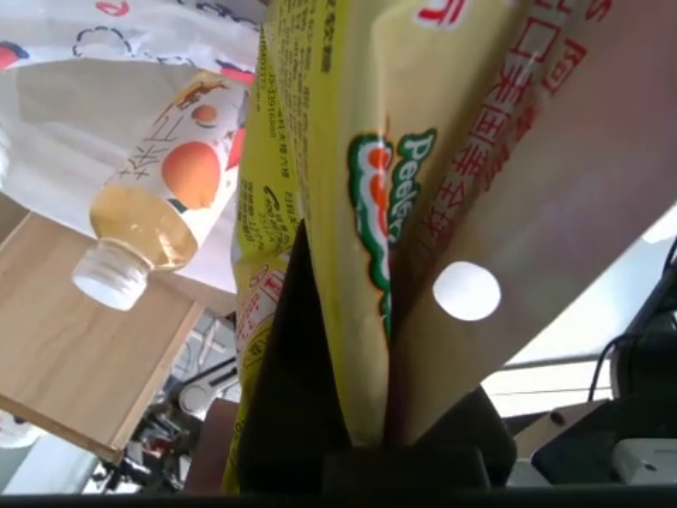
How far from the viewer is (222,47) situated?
0.227 m

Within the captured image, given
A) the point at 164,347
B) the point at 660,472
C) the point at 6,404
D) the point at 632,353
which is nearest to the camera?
the point at 660,472

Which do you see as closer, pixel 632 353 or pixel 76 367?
pixel 632 353

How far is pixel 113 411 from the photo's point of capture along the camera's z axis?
640mm

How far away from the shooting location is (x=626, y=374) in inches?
17.75

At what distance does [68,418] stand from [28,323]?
0.142m

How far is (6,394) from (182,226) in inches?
19.63

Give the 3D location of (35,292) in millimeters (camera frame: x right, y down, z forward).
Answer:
(-427, 55, 615)

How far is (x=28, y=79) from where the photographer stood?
31.9 cm

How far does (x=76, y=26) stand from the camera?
0.219m

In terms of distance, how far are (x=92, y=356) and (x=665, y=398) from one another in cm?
67.4

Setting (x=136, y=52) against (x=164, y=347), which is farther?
(x=164, y=347)

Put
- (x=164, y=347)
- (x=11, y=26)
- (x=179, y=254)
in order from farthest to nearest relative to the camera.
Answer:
(x=164, y=347) > (x=179, y=254) > (x=11, y=26)

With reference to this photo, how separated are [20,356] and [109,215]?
0.472 m

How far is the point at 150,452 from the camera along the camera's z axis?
65.14 inches

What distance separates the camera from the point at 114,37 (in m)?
0.229

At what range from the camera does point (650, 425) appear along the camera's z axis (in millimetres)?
399

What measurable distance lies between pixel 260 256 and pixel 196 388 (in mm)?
1733

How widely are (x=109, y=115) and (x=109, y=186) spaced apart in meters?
0.117

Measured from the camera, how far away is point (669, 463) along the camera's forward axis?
1.211 ft

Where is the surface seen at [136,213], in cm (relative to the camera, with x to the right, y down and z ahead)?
(-11.7, -2.3, 25.7)

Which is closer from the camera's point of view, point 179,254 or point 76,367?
point 179,254

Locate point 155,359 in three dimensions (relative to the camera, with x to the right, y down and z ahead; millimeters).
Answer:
(-283, 163, 693)
